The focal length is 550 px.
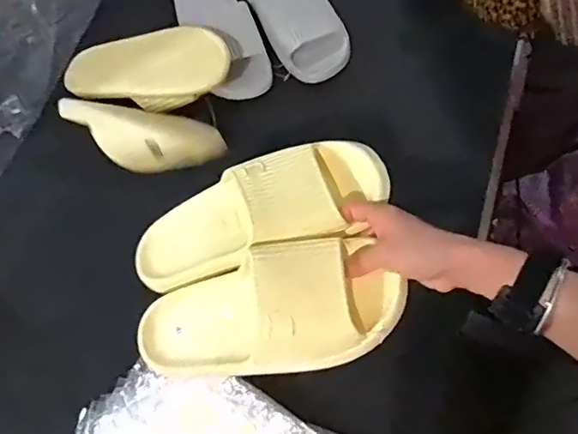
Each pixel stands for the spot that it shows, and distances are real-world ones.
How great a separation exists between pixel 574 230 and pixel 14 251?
824 mm

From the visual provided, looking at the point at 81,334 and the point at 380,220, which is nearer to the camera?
the point at 380,220

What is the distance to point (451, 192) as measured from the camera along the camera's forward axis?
761 millimetres

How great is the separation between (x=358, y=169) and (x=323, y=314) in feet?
0.474

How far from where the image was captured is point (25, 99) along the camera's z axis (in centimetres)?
78.1

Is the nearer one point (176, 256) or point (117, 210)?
point (176, 256)

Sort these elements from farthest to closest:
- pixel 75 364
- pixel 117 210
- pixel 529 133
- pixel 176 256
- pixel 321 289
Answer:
pixel 529 133 > pixel 117 210 > pixel 75 364 > pixel 176 256 > pixel 321 289

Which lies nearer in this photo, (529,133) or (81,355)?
(81,355)

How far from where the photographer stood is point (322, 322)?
45.3 cm

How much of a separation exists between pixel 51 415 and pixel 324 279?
37.5 centimetres

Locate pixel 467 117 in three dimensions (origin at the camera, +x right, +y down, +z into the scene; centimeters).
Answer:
(24.1, -13.4, 73.7)

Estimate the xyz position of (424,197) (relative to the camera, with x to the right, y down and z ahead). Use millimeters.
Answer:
(195, -28, 788)

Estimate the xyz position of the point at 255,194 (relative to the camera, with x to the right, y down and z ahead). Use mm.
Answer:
(-31, -21, 497)

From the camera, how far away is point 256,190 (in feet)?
1.641

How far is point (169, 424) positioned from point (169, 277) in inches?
5.71

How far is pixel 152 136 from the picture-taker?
23.40 inches

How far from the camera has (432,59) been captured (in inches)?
30.79

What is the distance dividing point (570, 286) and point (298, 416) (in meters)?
0.286

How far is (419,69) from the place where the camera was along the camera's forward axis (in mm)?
758

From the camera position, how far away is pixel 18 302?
0.644 m

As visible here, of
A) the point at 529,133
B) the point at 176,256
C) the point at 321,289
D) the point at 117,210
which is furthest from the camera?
the point at 529,133

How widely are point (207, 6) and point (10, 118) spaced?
316mm

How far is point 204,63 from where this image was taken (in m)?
0.701
